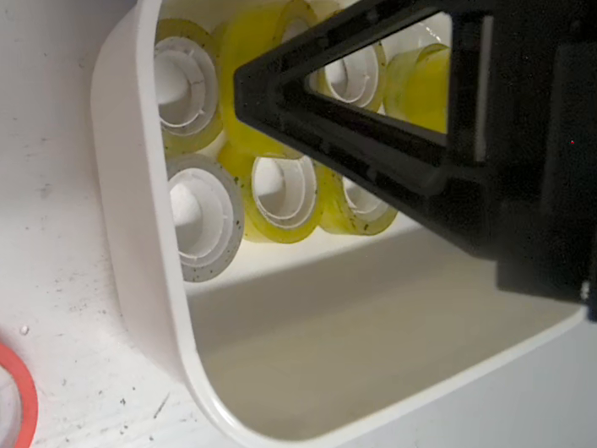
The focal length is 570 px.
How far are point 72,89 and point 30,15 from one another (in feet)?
0.096

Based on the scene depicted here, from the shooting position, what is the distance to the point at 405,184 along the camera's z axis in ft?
0.464

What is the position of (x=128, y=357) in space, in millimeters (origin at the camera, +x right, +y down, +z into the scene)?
(-67, 50, 217)

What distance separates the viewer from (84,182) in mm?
204

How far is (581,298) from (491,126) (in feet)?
0.106

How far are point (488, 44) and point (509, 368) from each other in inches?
11.94

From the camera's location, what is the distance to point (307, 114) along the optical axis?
160 millimetres

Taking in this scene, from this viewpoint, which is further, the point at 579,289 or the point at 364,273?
the point at 364,273

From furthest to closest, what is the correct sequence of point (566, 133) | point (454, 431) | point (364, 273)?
point (454, 431) → point (364, 273) → point (566, 133)

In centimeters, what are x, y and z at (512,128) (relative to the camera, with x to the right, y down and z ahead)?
(3.6, -1.7, 12.0)

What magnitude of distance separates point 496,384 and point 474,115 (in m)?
0.285

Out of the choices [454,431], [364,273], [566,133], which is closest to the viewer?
[566,133]

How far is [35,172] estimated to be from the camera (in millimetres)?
191

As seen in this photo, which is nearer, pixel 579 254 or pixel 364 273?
pixel 579 254

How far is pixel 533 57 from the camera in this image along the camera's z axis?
119 mm

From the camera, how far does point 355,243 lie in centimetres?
30.3

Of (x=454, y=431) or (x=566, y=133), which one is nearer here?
(x=566, y=133)

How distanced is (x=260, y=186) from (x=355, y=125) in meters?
0.112

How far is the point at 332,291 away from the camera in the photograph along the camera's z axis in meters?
0.286

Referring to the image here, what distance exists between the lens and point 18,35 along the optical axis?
0.187m

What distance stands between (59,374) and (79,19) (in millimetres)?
127

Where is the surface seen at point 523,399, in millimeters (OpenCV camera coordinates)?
(126, 98, 403)

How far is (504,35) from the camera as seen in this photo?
0.118 meters
